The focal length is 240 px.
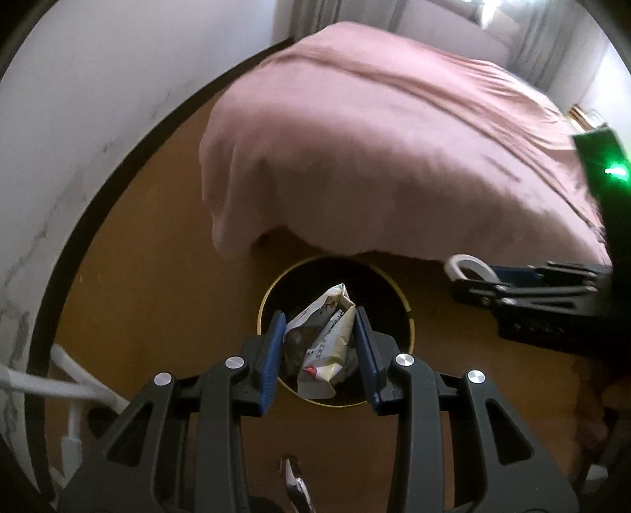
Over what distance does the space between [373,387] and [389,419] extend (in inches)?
22.95

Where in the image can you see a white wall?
[79, 118]

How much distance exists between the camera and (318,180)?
29.3 cm

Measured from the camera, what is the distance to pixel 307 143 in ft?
0.86

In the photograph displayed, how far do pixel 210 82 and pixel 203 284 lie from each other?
3.588 ft

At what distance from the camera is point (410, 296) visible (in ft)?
2.18

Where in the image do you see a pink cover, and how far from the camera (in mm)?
[394,158], 270 mm

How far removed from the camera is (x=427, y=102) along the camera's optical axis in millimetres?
472

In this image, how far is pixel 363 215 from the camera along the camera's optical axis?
1.105 ft

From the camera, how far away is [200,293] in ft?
1.85

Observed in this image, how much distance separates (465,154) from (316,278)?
1.134 ft

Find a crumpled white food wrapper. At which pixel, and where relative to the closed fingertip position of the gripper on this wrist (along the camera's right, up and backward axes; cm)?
(327,343), offset (0.5, -0.5, 2.6)

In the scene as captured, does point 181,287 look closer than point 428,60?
Yes

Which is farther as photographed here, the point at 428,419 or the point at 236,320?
the point at 236,320

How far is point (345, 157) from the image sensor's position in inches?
10.54

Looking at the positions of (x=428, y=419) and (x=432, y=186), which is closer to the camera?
(x=428, y=419)

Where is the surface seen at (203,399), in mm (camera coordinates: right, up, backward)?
(-32, -41, -54)

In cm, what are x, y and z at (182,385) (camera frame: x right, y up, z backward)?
(-4.6, -4.4, -6.5)

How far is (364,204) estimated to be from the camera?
31.6 centimetres

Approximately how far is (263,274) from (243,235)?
0.26 meters
